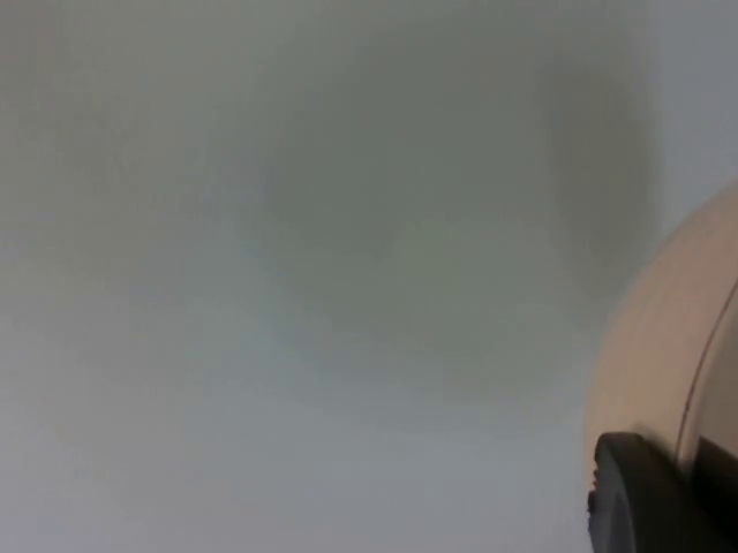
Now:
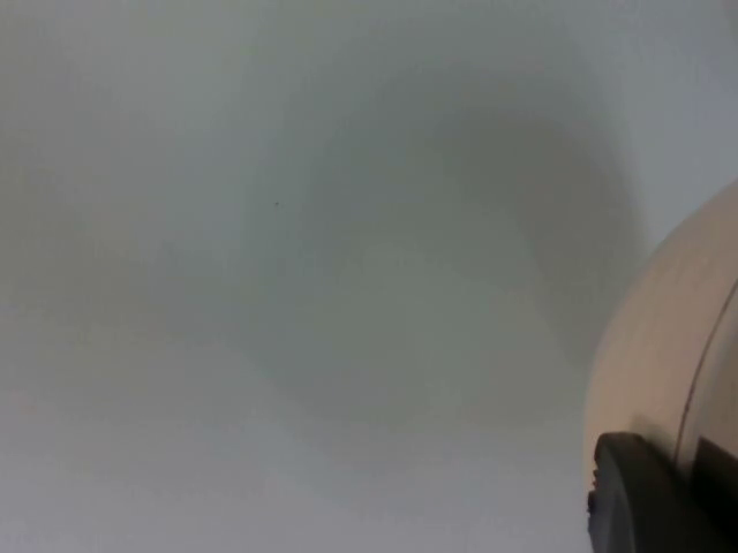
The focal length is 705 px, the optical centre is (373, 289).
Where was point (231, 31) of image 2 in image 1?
[531, 86]
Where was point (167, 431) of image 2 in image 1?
[396, 419]
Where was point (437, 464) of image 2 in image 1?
hidden
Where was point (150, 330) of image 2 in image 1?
[403, 330]
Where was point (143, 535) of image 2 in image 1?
[357, 501]
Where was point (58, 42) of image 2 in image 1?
[391, 69]
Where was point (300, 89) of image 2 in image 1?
[573, 147]
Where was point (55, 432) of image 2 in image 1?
[310, 400]
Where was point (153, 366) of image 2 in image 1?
[398, 362]
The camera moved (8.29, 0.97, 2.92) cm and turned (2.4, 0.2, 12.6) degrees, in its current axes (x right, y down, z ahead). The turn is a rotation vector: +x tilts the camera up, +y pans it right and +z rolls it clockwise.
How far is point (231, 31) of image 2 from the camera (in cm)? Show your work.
Match in image 1: (531, 86)
Lens distortion: small
With the camera's turn undone = (531, 86) rotated by (-2.4, -0.2, -12.6) degrees = (482, 89)
Shift in x = 482 - 231 = 251 px
Pixels from centre = 482 - 373 = 109 px
Depth = (focal length * move right - pixels from centre * move ahead) / shift = (705 * 8.29 - 109 * 2.92) / 251 = (5844.45 - 318.28) / 251 = 5526.17 / 251 = 22.0 cm
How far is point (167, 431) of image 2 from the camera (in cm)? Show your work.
Match in image 1: (396, 419)
Lens distortion: small
With the camera's turn undone = (396, 419) rotated by (-2.4, -0.2, -12.6) degrees = (425, 442)
Shift in x = 425 - 167 = 258 px
Pixels from centre = 425 - 373 = 52 px
Depth = (focal length * move right - pixels from centre * move ahead) / shift = (705 * 8.29 - 52 * 2.92) / 258 = (5844.45 - 151.84) / 258 = 5692.61 / 258 = 22.1 cm
